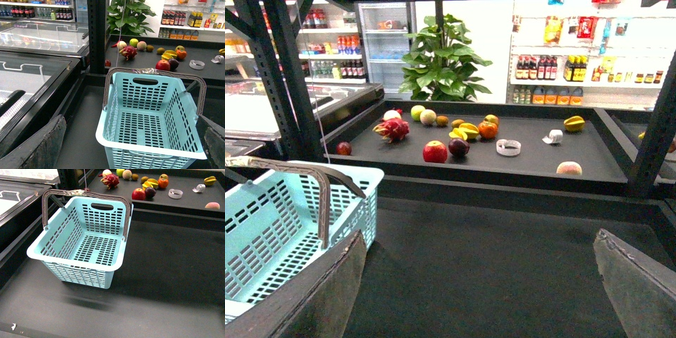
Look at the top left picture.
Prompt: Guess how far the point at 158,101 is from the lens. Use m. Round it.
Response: The point at 158,101 sits about 0.73 meters away.

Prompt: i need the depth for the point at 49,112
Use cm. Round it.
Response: The point at 49,112 sits about 60 centimeters away.

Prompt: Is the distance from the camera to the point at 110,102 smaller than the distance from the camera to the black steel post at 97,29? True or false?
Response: true

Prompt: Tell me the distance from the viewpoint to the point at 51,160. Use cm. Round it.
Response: Depth: 8 centimeters.

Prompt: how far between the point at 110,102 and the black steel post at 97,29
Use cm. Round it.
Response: Just about 45 centimeters.

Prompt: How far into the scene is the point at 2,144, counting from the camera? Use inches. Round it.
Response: Somewhere near 16 inches.

